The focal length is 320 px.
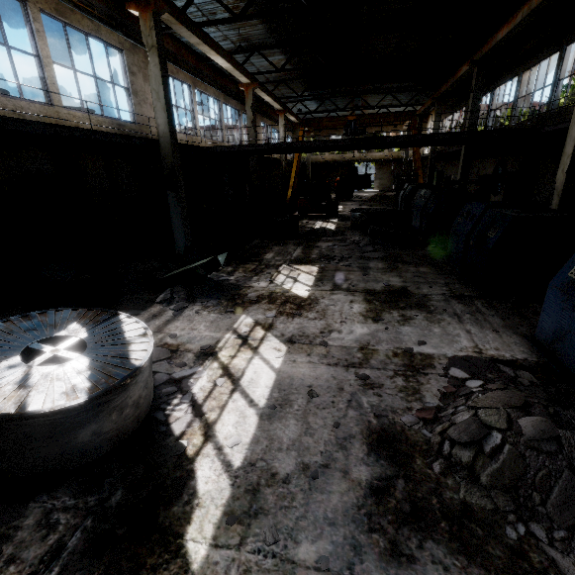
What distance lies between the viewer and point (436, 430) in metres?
3.56

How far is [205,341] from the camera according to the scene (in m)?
5.72

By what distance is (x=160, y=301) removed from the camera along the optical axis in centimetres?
750

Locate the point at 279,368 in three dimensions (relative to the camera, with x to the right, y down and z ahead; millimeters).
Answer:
(-129, 1267, 4867)

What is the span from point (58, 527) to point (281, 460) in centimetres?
205

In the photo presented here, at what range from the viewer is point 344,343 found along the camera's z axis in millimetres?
5526

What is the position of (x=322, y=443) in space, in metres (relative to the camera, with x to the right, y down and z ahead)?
(0.38, 1.75, 3.48)

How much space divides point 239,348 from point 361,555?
351 cm

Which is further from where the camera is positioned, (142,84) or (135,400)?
(142,84)

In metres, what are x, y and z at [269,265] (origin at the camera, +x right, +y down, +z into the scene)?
(-0.60, -0.69, 10.42)

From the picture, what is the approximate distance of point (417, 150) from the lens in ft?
85.0

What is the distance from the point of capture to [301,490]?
9.71ft

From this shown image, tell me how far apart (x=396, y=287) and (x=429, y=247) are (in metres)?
4.94

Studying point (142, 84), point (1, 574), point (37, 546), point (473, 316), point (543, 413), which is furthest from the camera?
point (142, 84)

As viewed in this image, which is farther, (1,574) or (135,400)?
(135,400)

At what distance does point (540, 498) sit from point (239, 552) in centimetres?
263

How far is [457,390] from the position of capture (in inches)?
167

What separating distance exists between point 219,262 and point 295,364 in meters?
4.21

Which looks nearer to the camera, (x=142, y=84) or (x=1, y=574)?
(x=1, y=574)

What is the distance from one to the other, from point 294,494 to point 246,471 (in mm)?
540

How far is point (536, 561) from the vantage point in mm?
2378

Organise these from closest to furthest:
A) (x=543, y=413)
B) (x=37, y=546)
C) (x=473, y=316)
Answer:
(x=37, y=546) < (x=543, y=413) < (x=473, y=316)

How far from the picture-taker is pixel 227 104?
23.2 m
